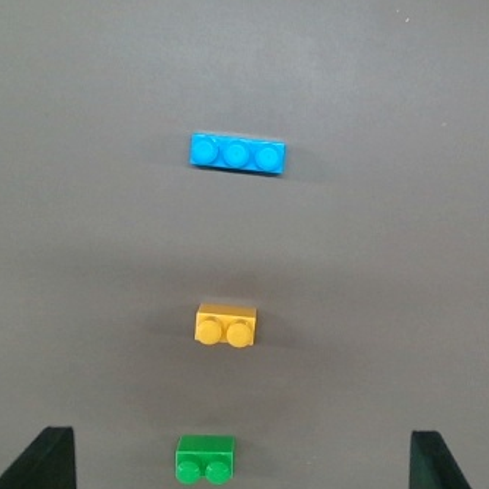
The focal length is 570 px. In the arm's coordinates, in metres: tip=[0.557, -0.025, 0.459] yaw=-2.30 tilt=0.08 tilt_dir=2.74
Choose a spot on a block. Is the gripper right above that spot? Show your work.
Block: at (215, 151)
Spot straight below the gripper: (260, 213)
Error right in the picture ≈ -0.042 m
Error up in the picture ≈ 0.070 m
Picture right, in the arm's axes = (cos(yaw), sin(yaw)) = (cos(-2.30), sin(-2.30)) = (-0.666, -0.746)
Picture up, in the arm's axes = (-sin(yaw), cos(yaw)) = (0.746, -0.666)
Move = error right × picture right + error up × picture up = -0.042 × (-0.666, -0.746) + 0.070 × (0.746, -0.666) = (0.080, -0.015) m
Target = tip + move = (0.557, -0.025) + (0.080, -0.015) = (0.637, -0.040) m
Distance to move = √(0.080² + (-0.015)²) = 0.081 m
Lined up (within 0.02 m)? 0.081 ≥ 0.02, so no
